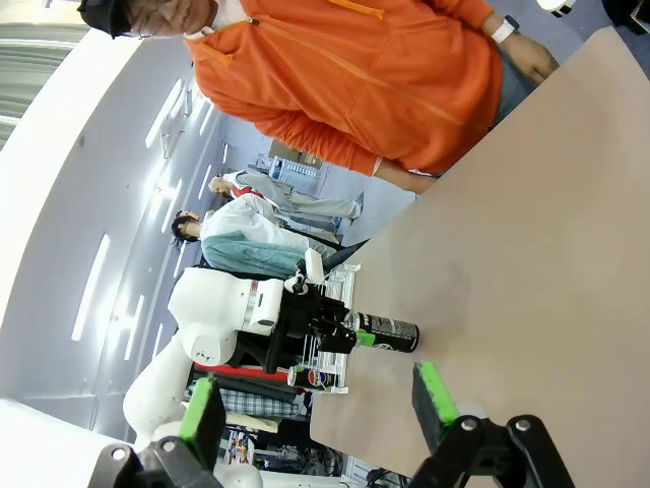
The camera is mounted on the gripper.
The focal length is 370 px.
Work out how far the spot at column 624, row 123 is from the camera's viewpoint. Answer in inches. About 10.3 in.
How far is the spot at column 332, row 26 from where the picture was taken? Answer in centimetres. 53.1 cm from the camera.
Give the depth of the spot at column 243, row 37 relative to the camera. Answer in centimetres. It's about 54.5 cm away.
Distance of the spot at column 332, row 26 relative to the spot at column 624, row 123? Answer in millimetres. Around 460 mm.
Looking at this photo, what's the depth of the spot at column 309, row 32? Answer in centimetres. Somewhere near 53.3 cm.
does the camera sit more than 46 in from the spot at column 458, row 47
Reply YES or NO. NO
